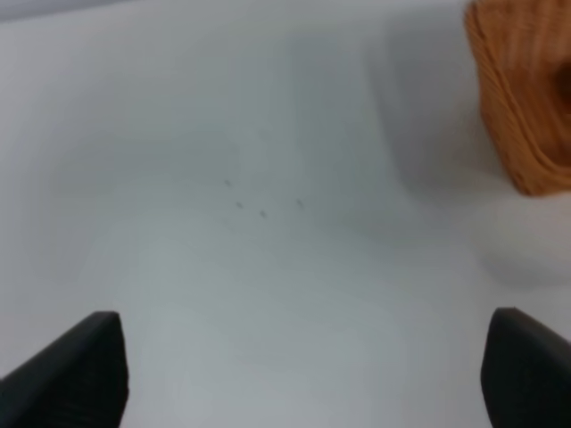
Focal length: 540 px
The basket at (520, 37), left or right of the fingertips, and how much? right 18.9cm
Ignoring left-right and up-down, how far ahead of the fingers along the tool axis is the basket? 37.2cm
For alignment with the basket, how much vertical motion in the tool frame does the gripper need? up 3.5cm
